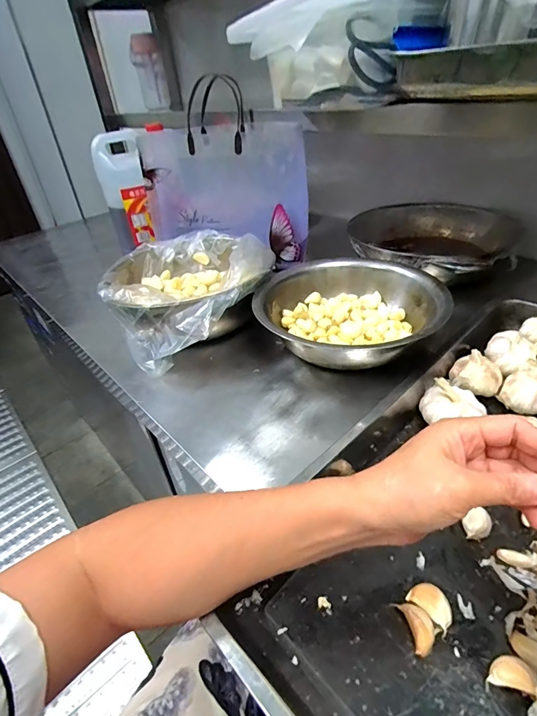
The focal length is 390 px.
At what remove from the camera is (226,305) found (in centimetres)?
57.5

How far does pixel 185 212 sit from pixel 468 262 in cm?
56.5

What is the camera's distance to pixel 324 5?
50.0 centimetres

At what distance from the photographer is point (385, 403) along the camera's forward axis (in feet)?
1.438

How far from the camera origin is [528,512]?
24.8cm

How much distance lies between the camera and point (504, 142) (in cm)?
109.9

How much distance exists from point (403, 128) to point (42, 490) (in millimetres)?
1833

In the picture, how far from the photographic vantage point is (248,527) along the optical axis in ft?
0.879

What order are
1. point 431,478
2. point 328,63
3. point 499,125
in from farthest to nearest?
point 499,125, point 328,63, point 431,478

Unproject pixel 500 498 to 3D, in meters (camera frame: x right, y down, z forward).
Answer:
(0.144, 0.087, 0.242)

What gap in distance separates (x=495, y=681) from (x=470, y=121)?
1.239 metres

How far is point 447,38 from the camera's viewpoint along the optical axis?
0.494m

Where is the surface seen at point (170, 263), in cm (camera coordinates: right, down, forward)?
(-19.2, -18.6, 76.5)

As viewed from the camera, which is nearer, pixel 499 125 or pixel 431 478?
pixel 431 478

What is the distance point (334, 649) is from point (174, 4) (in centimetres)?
172.4

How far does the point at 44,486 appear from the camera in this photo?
1.626 metres

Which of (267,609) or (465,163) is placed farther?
(465,163)

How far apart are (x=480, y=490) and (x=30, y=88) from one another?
8.335ft

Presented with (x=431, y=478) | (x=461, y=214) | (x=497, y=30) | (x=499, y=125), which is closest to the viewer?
(x=431, y=478)

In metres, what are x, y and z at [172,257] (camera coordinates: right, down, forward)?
(-0.188, -0.198, 0.765)

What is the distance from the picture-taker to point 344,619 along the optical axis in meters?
0.315

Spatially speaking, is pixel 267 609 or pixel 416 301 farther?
pixel 416 301

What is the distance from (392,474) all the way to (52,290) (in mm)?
1028
